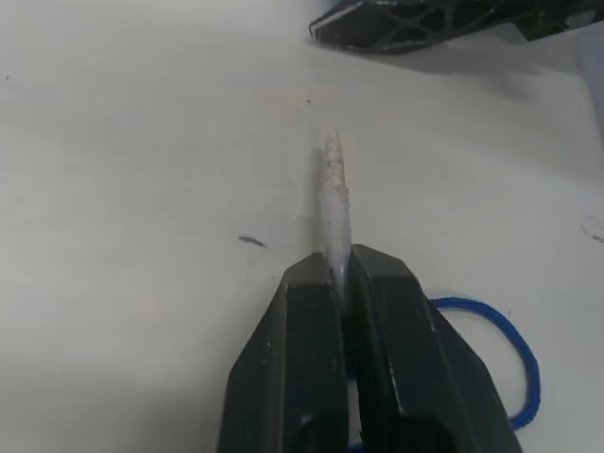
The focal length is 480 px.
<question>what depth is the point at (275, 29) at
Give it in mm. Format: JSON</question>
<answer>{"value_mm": 139}</answer>
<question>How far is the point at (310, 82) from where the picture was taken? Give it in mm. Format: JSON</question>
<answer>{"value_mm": 132}</answer>
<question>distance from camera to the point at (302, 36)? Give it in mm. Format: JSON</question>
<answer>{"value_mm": 140}</answer>
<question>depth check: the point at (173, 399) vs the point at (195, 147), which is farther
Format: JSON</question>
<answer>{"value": "point at (195, 147)"}</answer>
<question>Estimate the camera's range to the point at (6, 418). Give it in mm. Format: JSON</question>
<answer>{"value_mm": 80}</answer>
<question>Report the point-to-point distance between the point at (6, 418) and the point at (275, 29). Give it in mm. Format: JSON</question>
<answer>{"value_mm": 116}</answer>
